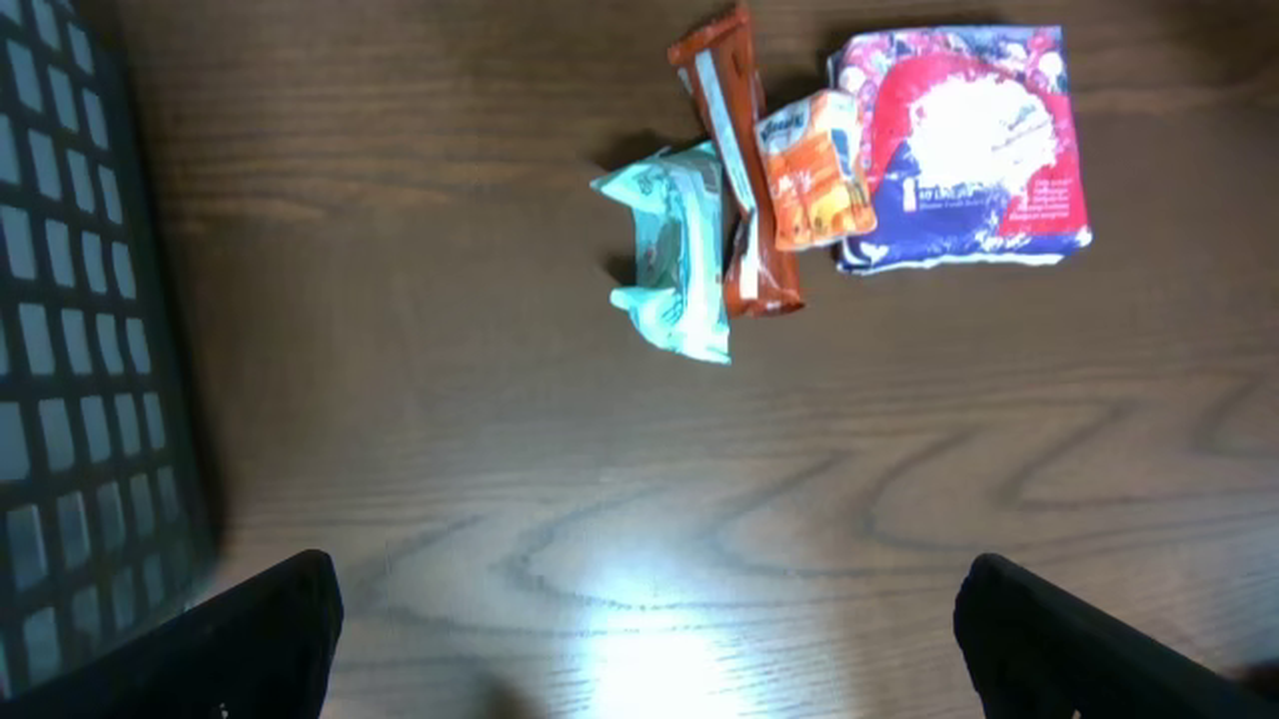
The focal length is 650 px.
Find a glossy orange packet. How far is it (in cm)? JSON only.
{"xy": [712, 56], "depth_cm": 36.3}
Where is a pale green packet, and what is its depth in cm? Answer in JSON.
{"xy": [668, 186], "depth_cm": 33.2}
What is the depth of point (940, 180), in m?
0.336
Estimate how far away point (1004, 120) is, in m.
0.335
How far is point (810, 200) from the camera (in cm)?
32.9
